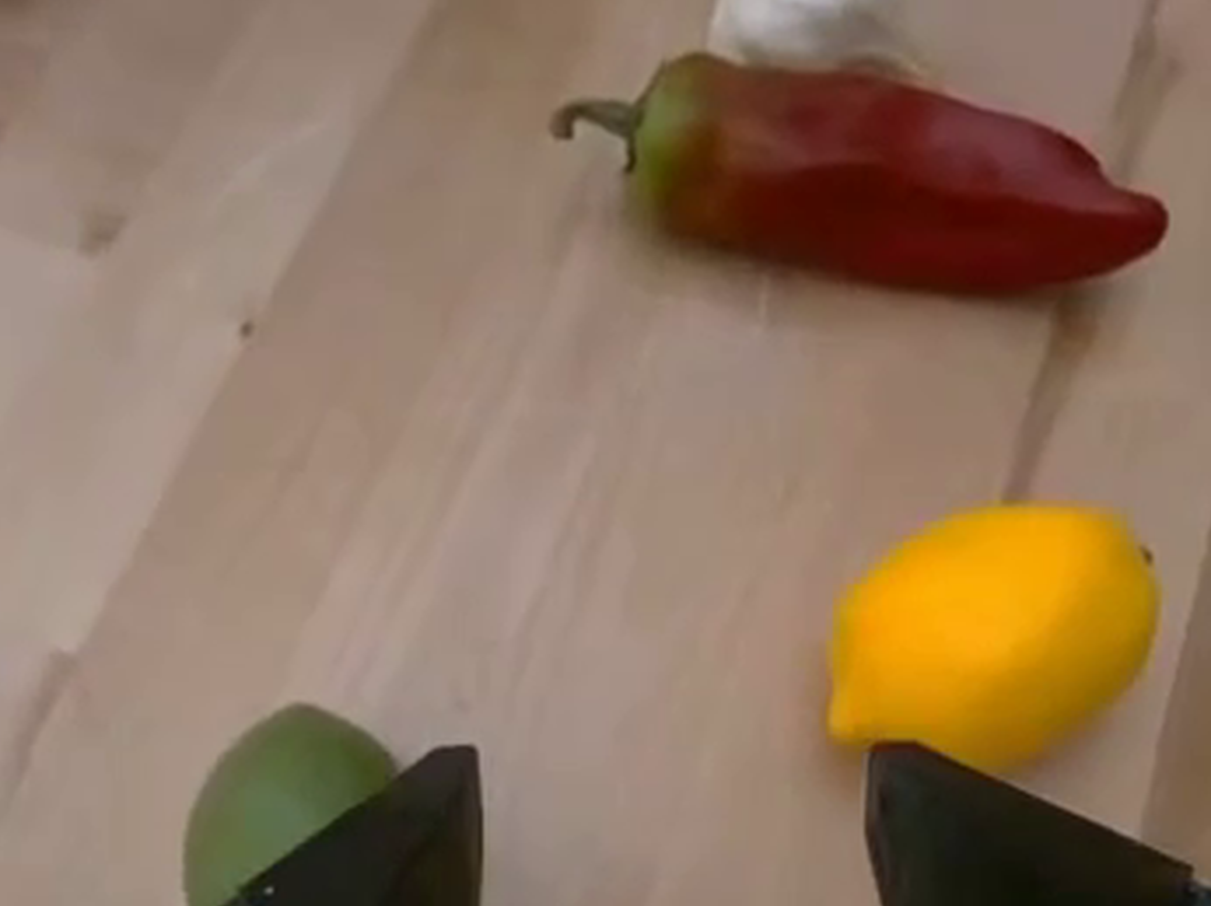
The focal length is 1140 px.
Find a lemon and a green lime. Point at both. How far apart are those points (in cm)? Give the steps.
Lemon: pixel (992, 631), depth ≈ 21.0 cm
Green lime: pixel (309, 767), depth ≈ 21.4 cm
Offset across the image ≈ 13.0 cm
Depth offset = 21.4 - 21.0 = 0.4 cm
Straight-line distance = √(offset across the image² + depth offset²) = √(13.0² + 0.4²) = 13.0 cm
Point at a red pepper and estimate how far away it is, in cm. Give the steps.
Pixel: (852, 176)
Edges: (563, 112), (1161, 240)
Size in the image = √((1161 - 563)² + (240 - 112)²) = 612 px
Actual size ≈ 14.8 cm
Distance from the camera = focal length × actual size / size in the image = 1140 × 14.8 / 612 = 27.6 cm
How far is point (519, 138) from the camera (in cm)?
30.4
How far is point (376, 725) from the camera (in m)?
0.255
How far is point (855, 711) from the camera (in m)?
0.223
